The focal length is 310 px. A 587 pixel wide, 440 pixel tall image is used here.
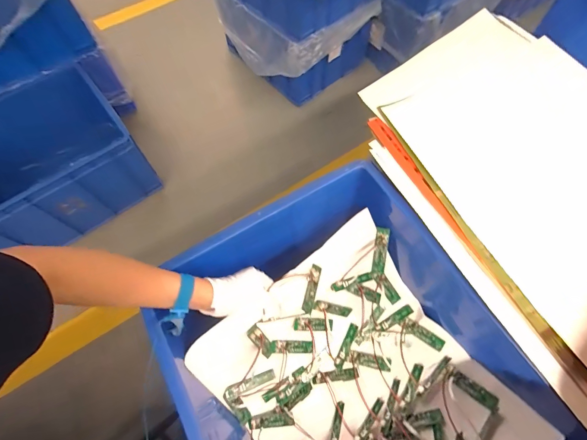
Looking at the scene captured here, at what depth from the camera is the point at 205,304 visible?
1.382ft

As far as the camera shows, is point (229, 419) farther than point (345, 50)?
No

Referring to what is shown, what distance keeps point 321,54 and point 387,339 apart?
3.201 ft

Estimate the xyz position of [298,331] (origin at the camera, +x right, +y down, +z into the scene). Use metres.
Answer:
(0.008, 0.191, 0.535)

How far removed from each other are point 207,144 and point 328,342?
1.129 meters

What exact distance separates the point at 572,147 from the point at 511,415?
0.457m

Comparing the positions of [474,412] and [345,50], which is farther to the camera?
[345,50]

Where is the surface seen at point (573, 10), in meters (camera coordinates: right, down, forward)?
(0.683, -0.511, 0.763)

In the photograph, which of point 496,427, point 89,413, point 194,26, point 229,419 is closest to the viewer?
point 496,427

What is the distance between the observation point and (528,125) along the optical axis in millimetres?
564

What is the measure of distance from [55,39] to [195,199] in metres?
0.736

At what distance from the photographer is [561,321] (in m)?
0.423

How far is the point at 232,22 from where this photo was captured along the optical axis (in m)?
1.275

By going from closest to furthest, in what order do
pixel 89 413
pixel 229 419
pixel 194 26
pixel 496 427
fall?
pixel 496 427 < pixel 229 419 < pixel 89 413 < pixel 194 26

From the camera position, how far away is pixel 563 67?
59.5 cm

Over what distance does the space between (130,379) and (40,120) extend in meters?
0.940

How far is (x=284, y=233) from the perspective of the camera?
0.555 meters

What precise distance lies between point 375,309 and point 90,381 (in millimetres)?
874

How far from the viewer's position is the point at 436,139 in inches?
21.51

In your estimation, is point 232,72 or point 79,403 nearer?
point 79,403

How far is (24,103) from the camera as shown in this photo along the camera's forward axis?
3.462 ft

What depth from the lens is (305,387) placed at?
0.552 m

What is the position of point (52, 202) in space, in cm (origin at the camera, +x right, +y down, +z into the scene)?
(-73.2, -5.3, 95.1)
